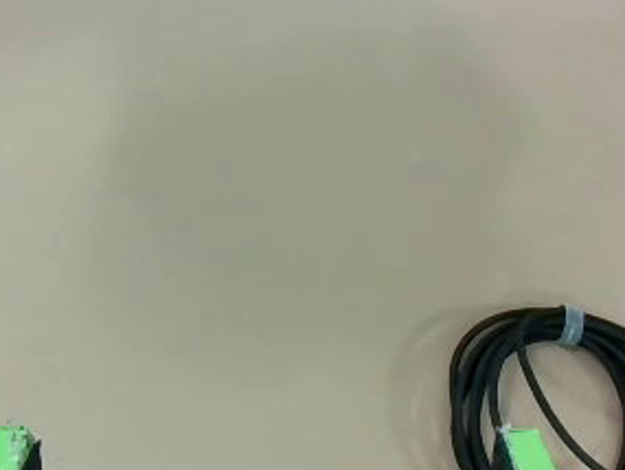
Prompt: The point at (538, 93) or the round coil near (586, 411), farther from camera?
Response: Measured from the camera, the farther of the point at (538, 93) and the round coil near (586, 411) is the point at (538, 93).

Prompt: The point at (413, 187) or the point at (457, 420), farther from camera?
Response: Measured from the camera, the farther of the point at (413, 187) and the point at (457, 420) is the point at (413, 187).

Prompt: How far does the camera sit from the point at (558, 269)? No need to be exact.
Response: Along the camera's viewing axis, the point at (558, 269) is 43 centimeters out.

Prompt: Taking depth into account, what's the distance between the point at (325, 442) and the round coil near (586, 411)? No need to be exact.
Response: The segment joining the point at (325, 442) and the round coil near (586, 411) has a length of 14 centimeters.

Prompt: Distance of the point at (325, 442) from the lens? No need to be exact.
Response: The distance between the lens and the point at (325, 442) is 38 centimeters.

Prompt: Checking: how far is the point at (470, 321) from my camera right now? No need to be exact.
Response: The point at (470, 321) appears at a camera distance of 41 centimeters.

